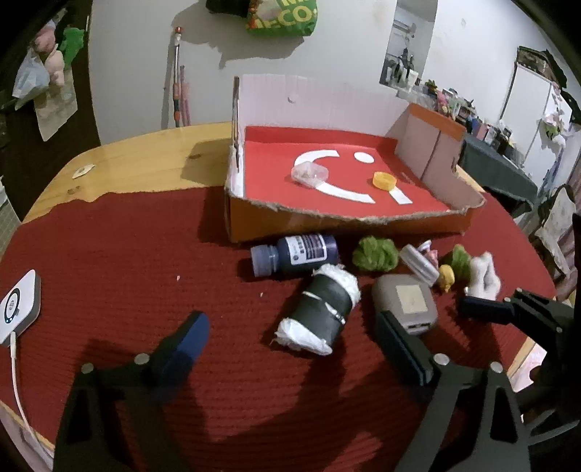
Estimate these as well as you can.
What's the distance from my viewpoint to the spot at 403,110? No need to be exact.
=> 29 cm.
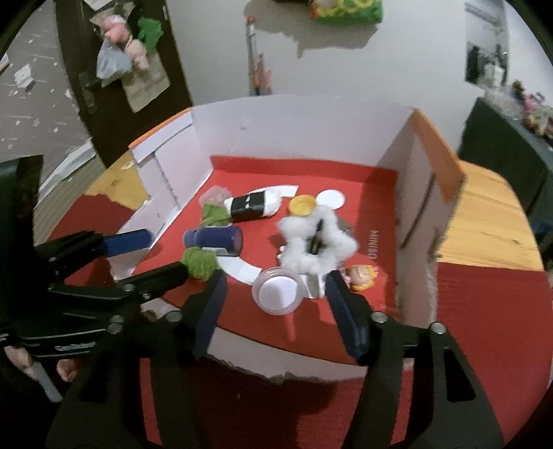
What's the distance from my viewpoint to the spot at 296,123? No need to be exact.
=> 23 cm.
